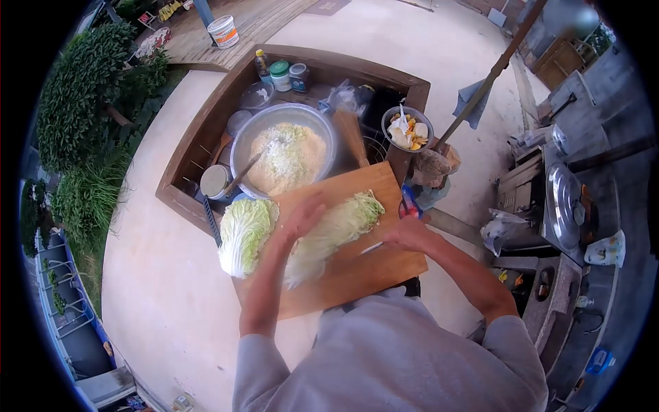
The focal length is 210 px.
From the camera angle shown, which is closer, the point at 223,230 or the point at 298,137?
the point at 223,230

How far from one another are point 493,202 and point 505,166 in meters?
0.52

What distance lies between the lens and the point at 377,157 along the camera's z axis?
0.87 m

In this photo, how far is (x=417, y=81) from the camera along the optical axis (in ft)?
2.62

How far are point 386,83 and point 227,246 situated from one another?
918mm

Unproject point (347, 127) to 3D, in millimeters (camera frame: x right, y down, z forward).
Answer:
(9, -307, 805)

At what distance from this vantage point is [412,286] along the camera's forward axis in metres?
0.64

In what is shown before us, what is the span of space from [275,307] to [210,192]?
1.635 feet

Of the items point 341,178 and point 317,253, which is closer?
point 317,253

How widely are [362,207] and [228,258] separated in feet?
1.38

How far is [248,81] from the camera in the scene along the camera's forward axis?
87.5 centimetres

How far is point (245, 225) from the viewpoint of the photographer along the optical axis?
22.24 inches

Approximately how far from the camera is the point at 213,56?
193.2cm

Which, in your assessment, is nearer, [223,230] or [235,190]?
[223,230]

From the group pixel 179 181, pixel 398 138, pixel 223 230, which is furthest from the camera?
pixel 179 181

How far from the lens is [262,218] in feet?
1.92

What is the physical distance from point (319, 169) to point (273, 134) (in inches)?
10.15

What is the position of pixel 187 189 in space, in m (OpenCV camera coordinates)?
(-0.732, -0.072, 0.784)

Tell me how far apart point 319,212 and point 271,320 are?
0.924ft

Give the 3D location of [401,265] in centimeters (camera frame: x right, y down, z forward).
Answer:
(16.7, 18.1, 59.6)

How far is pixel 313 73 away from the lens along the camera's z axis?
39.36 inches

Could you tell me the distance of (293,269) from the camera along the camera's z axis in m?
0.57

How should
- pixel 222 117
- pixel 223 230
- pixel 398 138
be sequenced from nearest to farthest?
pixel 223 230
pixel 398 138
pixel 222 117
